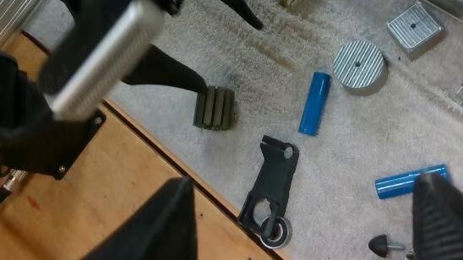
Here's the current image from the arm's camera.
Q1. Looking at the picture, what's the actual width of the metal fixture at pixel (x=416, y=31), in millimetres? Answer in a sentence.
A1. The width of the metal fixture at pixel (x=416, y=31) is 41 mm.

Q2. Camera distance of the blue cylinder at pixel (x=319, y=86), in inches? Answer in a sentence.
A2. The blue cylinder at pixel (x=319, y=86) appears at a camera distance of 20.6 in.

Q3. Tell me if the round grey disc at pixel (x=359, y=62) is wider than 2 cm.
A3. yes

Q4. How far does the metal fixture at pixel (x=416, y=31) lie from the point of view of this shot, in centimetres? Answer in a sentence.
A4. The metal fixture at pixel (x=416, y=31) lies at roughly 49.4 cm from the camera.

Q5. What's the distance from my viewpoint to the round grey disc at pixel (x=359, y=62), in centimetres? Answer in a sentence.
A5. The round grey disc at pixel (x=359, y=62) is at a depth of 50.4 cm.

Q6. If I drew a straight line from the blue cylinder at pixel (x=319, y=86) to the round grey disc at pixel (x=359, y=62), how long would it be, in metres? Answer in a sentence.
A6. The actual distance between the blue cylinder at pixel (x=319, y=86) and the round grey disc at pixel (x=359, y=62) is close to 0.049 m.

